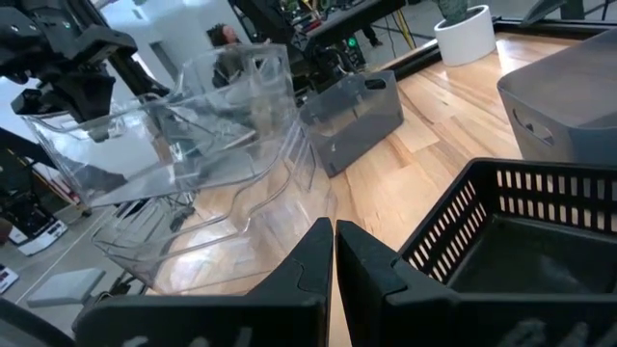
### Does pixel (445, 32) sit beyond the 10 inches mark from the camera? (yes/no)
Yes.

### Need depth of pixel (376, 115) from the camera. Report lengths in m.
0.481

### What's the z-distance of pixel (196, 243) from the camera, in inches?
11.9

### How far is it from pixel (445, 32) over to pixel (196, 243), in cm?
57.4

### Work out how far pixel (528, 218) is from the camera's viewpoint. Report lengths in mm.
251

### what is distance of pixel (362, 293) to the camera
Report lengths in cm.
7.0

